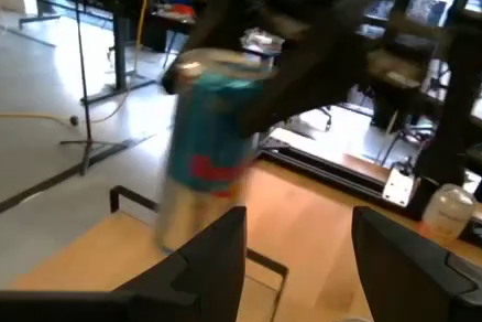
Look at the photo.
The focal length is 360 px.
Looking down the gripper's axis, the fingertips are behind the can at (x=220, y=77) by 87 millimeters.
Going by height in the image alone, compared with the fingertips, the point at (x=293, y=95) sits higher.
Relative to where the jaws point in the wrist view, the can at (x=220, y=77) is 32 millimeters up.
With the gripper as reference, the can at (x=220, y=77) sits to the left.
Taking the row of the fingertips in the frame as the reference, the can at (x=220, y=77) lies above it.
